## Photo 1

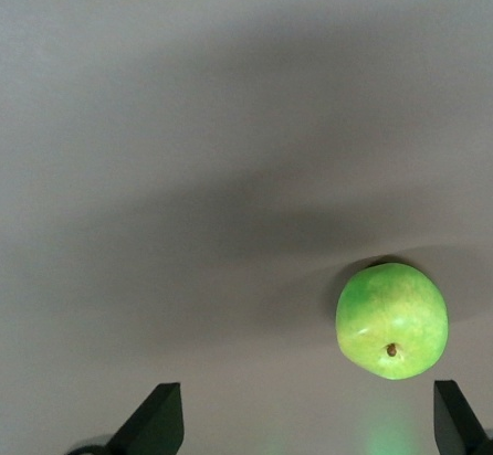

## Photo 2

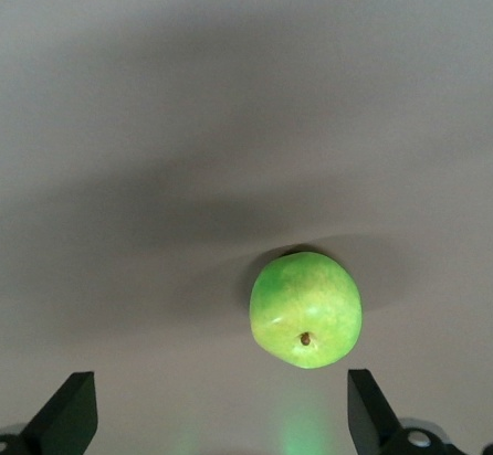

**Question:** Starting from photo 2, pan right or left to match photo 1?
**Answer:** left

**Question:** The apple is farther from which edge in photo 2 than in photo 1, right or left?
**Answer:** right

